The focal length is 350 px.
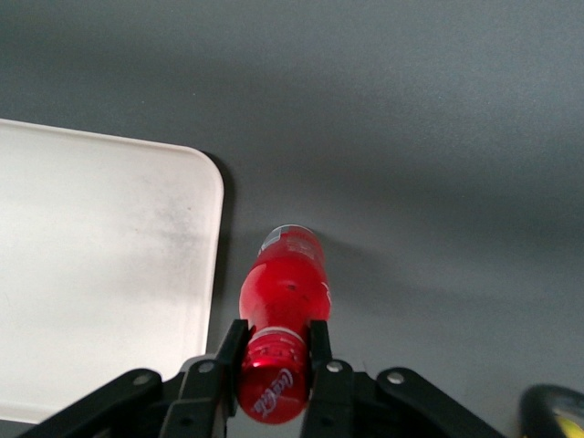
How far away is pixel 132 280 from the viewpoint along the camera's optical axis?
306 mm

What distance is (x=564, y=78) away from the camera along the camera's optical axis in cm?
27.9

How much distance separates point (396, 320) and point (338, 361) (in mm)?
221

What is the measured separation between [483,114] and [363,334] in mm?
211

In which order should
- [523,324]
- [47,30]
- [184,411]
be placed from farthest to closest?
[523,324] > [47,30] > [184,411]

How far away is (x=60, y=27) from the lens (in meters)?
0.276

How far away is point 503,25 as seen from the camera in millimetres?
273

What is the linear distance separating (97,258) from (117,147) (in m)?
0.098

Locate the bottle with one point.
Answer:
[286,287]

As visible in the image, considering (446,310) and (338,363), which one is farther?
(446,310)

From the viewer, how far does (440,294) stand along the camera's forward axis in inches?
12.09

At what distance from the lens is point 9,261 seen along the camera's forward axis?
305 millimetres

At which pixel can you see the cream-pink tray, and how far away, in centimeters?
[100,274], 30.5 centimeters

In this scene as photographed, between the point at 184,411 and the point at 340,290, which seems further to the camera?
the point at 340,290

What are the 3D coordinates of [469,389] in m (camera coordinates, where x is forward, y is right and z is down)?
(0.321, 0.160, 0.157)

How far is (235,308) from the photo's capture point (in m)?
0.311

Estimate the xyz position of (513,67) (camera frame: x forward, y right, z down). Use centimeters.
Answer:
(27.8, 17.3, -12.2)

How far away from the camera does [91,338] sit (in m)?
0.315

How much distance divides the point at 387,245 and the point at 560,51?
20.4 centimetres
